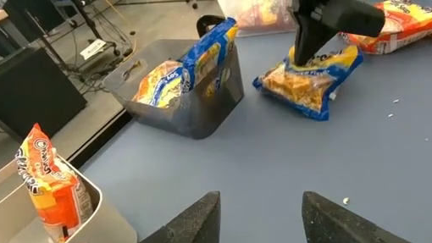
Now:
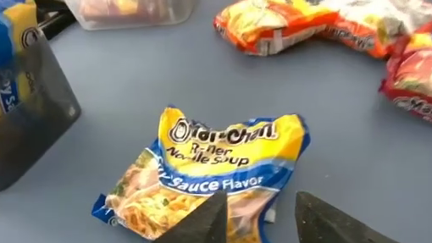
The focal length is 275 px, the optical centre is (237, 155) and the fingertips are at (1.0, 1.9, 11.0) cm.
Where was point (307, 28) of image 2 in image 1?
[421, 31]
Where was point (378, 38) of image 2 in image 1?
out of view
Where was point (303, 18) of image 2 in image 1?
[418, 23]
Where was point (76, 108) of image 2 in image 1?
[242, 94]
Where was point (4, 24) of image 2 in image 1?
[226, 40]
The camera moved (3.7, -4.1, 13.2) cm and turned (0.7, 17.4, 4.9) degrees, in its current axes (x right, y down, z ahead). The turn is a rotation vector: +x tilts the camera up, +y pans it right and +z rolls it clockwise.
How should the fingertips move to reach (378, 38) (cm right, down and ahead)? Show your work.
In image 1: out of view, so can't triangulate
Estimated depth ≈ 27.7 cm
Right of the camera ≈ 14.4 cm
Down from the camera ≈ -11.9 cm
From the fingertips = (right, down, depth) − fingertips = (14.4, -11.9, 27.7) − (1.0, 1.9, 11.0) = (13.4, -13.8, 16.7) cm
If I closed now, would that point be between the fingertips? no
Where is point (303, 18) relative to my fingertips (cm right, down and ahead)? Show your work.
In image 1: (418, 23)
Lens distortion: small
Without the rotation = (418, 23) rotated by (-0.7, -17.4, -4.9) degrees = (305, 34)
Disparity in y = 34 − 18 = 16 px
Pixels from centre = 34 − 155 = -121 px
Depth = (focal length × move down − pixels from centre × move ahead) / disparity = (275 × (-4.1) − (-121) × 13.2) / 16 = (-1127.5 − (-1597.2)) / 16 = 469.7 / 16 = 29.4 cm
Right of the camera ≈ 7.2 cm
Down from the camera ≈ -14.8 cm
From the fingertips = (right, down, depth) − fingertips = (7.2, -14.8, 29.4) − (1.0, 1.9, 11.0) = (6.2, -16.7, 18.4) cm
If I closed now, would that point be between the fingertips? no
